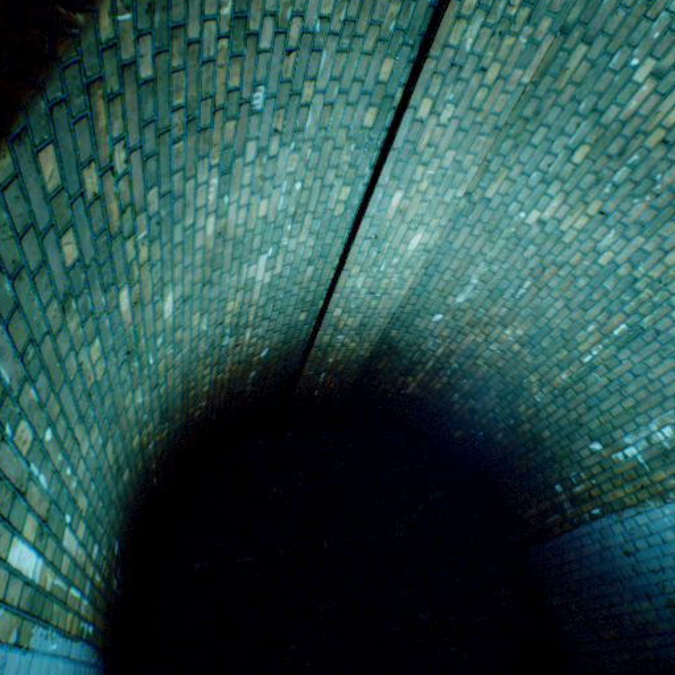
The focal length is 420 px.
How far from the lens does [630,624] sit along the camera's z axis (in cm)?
407

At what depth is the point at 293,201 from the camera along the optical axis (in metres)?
3.10

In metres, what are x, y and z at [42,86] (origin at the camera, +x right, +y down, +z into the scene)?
(-0.77, -0.66, 1.14)

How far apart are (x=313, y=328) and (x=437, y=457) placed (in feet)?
9.63

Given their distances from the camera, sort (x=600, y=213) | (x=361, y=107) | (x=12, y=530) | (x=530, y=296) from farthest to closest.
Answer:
(x=530, y=296) > (x=600, y=213) > (x=361, y=107) > (x=12, y=530)

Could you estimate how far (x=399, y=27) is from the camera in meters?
2.42

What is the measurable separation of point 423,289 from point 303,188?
199 cm

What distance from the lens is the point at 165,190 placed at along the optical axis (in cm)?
204

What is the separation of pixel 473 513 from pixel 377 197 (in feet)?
15.0

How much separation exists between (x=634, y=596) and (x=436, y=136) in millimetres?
4658

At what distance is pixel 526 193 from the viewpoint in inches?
139

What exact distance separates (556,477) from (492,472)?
1053 mm

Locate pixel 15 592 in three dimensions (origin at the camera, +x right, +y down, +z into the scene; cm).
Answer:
(-101, 80, 144)

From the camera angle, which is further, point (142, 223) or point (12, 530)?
point (142, 223)

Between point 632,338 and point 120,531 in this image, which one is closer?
point 120,531

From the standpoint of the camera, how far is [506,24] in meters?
2.44

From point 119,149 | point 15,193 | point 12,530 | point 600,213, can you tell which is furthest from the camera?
point 600,213

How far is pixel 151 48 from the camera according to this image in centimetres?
151

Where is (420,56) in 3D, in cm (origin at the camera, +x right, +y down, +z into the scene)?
(53, -177, 257)

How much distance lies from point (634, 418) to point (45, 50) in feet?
15.7

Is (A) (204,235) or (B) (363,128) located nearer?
(A) (204,235)

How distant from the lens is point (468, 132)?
300 cm

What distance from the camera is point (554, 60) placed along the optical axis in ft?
9.02
